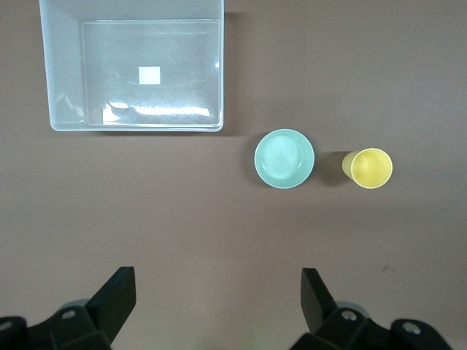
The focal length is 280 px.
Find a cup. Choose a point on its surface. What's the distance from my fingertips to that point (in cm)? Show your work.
Where the fingertips would meet: pixel (218, 285), depth: about 16.4 cm
Cup: pixel (368, 167), depth: about 57.3 cm
Ahead = object depth - fingertip depth = 57.3 - 16.4 = 40.9 cm
Right of the fingertips: about 28.1 cm
Down from the fingertips: about -8.4 cm
Straight-line distance = sqrt(ahead^2 + right^2 + down^2) = sqrt(40.9^2 + 28.1^2 + (-8.4)^2) = 50.3 cm
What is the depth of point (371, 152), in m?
0.545
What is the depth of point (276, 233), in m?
0.629
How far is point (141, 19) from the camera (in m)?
0.574
